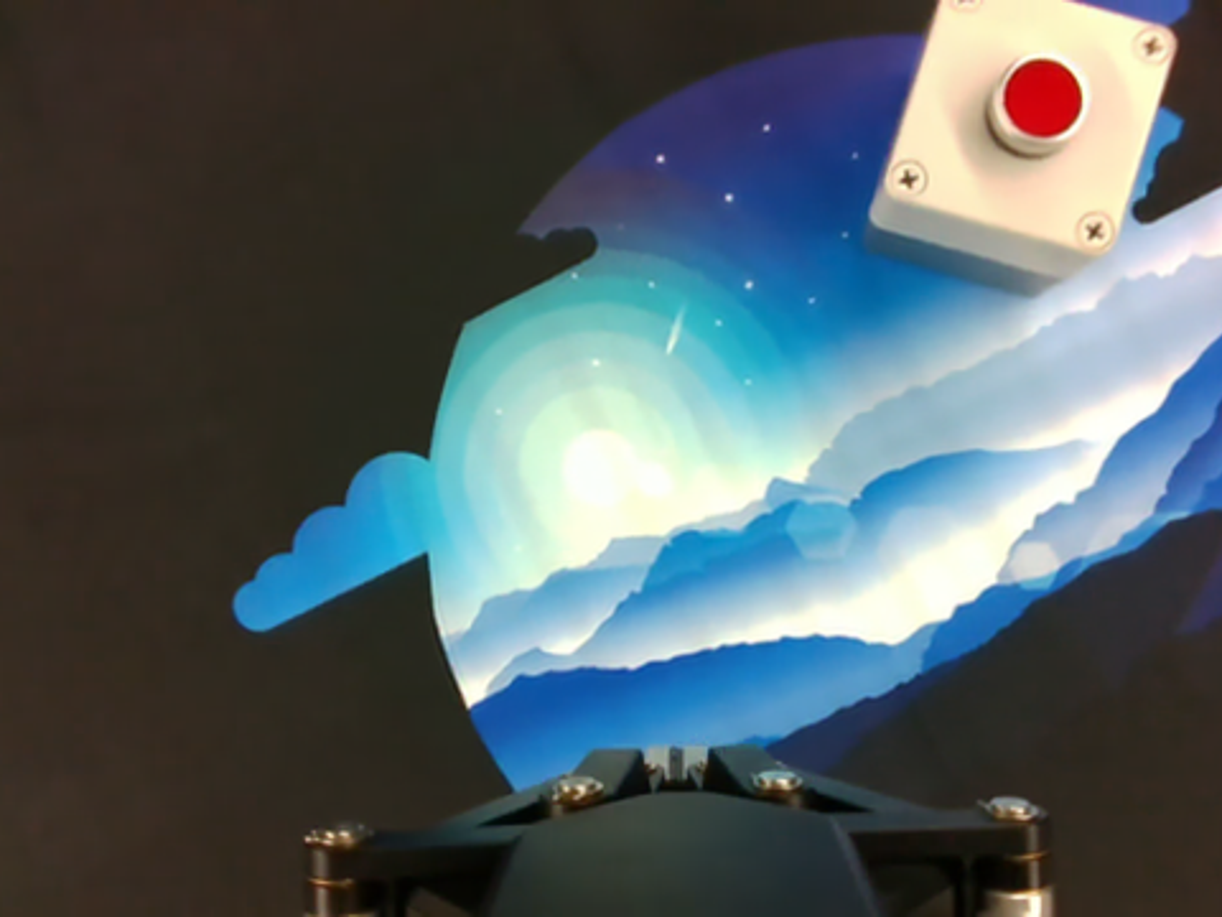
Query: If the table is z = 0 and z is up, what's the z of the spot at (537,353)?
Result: 0.000 m
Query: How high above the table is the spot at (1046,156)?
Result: 0.084 m
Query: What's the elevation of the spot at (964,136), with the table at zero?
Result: 0.083 m
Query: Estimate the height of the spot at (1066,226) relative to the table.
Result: 0.084 m
